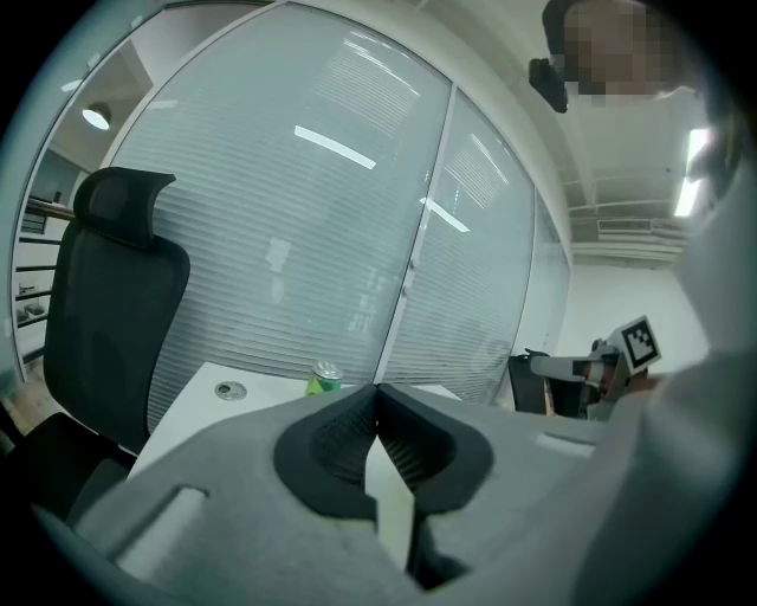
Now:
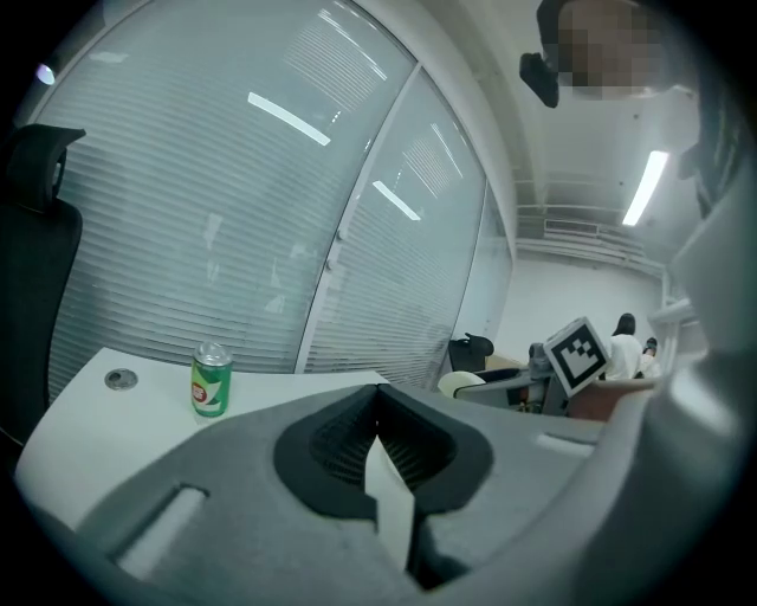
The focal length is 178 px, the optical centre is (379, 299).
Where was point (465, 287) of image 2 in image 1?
[523, 300]
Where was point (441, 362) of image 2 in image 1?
[500, 379]
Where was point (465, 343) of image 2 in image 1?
[525, 359]
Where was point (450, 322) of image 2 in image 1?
[508, 337]
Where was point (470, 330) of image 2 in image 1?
[529, 346]
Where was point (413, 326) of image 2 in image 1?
[475, 342]
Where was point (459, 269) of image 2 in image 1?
[517, 283]
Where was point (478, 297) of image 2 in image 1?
[537, 310]
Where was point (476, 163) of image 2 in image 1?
[523, 174]
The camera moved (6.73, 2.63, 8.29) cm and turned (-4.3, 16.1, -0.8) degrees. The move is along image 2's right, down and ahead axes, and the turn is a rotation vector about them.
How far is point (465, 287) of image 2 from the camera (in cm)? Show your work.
In image 1: (523, 300)
Lens distortion: too large to triangulate
Depth ≈ 128.2 cm
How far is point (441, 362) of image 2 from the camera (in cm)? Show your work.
In image 1: (500, 379)
Lens distortion: too large to triangulate
Depth ≈ 128.1 cm
